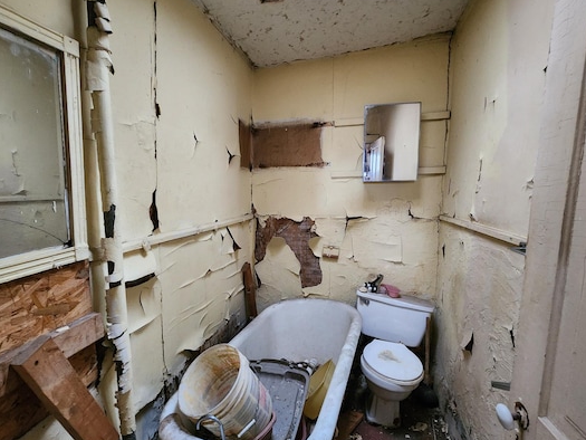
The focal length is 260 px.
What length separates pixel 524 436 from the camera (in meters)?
0.65

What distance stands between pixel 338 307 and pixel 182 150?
5.11 feet

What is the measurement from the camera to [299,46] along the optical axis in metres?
1.92

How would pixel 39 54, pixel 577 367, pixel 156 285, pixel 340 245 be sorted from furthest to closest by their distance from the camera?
pixel 340 245 → pixel 156 285 → pixel 39 54 → pixel 577 367

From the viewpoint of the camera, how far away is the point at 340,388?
4.21 feet

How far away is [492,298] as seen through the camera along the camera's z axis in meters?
1.20

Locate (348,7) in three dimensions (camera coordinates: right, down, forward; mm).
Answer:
(311, -1220, 1533)

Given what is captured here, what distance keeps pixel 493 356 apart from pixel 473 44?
1613 mm

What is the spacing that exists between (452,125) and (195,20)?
1752 millimetres

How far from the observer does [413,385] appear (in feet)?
5.01

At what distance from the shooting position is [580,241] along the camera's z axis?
0.53 meters

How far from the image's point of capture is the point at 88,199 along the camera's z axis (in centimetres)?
87

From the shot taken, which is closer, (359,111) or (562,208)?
(562,208)

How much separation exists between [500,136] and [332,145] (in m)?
1.13

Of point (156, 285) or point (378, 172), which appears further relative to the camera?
point (378, 172)

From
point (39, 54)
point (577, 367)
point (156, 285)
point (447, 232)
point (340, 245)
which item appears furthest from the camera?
point (340, 245)

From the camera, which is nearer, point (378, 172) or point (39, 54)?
point (39, 54)

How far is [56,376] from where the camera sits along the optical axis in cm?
72

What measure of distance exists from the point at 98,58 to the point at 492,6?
5.65ft

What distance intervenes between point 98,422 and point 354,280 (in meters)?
1.77

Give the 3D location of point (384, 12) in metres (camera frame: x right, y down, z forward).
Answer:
(0.54, -1.24, 1.61)

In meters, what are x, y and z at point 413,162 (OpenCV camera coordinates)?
(0.85, -0.41, 1.93)

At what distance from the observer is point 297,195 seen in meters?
2.23
